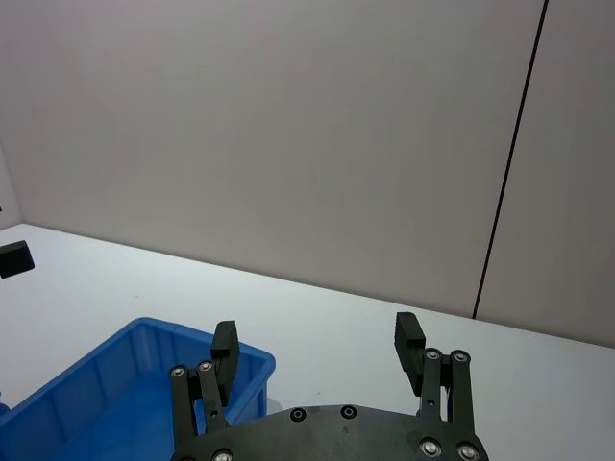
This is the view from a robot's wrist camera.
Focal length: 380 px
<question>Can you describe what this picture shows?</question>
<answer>A black two-fingered gripper is open over a white table, with a blue plastic bin at the lower left and a plain pale wall behind.</answer>
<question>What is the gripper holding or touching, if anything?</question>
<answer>Nothing, it is empty</answer>
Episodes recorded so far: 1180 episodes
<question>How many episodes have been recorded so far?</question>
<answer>So far, 1180 episodes have been recorded.</answer>
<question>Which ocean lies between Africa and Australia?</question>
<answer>The Indian Ocean</answer>
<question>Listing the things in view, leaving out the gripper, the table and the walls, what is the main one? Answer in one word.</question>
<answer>Bin</answer>
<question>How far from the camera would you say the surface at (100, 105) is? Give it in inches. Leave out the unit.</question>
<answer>26.3</answer>
